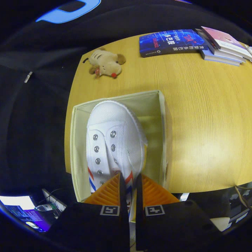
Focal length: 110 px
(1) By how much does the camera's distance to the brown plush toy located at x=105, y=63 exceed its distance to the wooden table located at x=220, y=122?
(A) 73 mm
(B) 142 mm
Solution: B
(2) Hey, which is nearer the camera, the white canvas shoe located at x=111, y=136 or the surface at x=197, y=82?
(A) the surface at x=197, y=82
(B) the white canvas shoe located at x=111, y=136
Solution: B
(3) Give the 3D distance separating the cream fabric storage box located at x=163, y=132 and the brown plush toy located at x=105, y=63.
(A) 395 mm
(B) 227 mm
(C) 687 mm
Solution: A
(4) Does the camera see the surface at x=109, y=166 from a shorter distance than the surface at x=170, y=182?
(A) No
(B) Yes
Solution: B
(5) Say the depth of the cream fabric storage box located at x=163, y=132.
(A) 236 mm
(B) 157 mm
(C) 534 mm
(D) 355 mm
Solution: B
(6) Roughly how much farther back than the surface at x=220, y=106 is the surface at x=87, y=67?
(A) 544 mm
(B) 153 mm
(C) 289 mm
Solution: C
